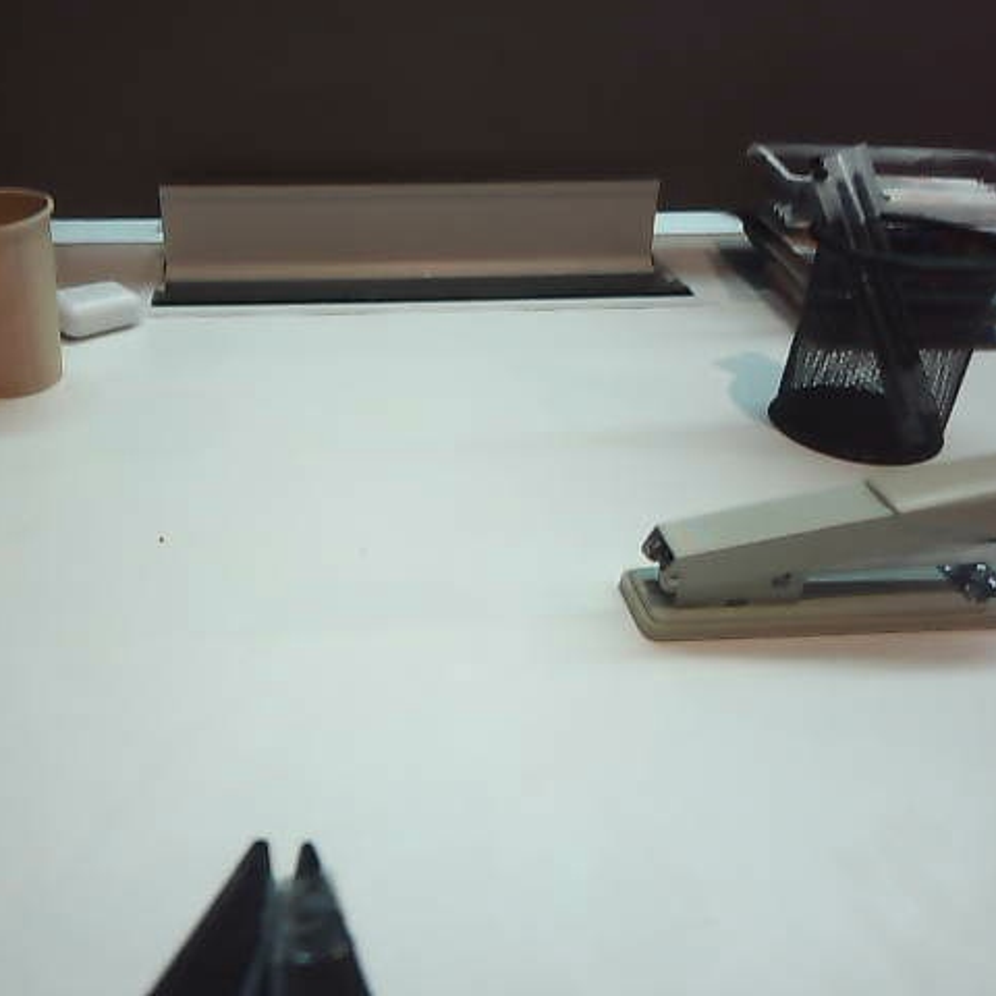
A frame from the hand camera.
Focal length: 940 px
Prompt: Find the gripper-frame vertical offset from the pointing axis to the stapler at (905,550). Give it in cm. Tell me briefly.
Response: It's 10.1 cm down in the gripper's frame.

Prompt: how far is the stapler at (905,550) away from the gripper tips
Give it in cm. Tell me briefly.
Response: The gap is 31.6 cm.

